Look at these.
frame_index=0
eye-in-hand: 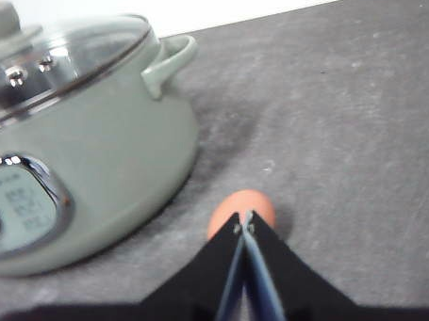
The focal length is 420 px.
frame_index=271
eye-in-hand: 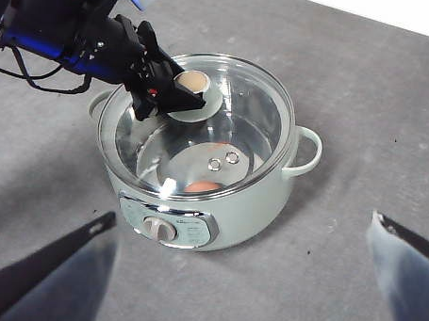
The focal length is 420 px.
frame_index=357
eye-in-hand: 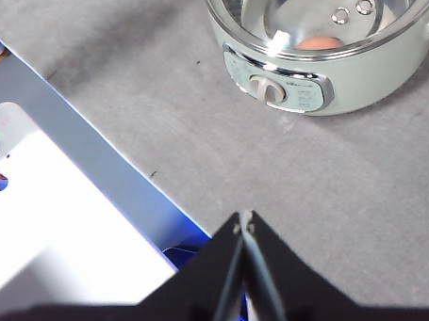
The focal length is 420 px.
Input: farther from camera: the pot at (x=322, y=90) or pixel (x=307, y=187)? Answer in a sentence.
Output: My answer is pixel (x=307, y=187).
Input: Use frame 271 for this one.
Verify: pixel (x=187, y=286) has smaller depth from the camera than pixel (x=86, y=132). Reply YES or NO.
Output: YES.
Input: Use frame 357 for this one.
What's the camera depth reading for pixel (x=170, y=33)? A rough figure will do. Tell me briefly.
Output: 583 millimetres or so.
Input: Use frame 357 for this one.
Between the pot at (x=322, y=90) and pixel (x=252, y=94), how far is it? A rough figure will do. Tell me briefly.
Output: Looks like 80 millimetres.
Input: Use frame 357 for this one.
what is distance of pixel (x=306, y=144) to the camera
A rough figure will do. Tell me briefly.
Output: Maybe 484 millimetres.
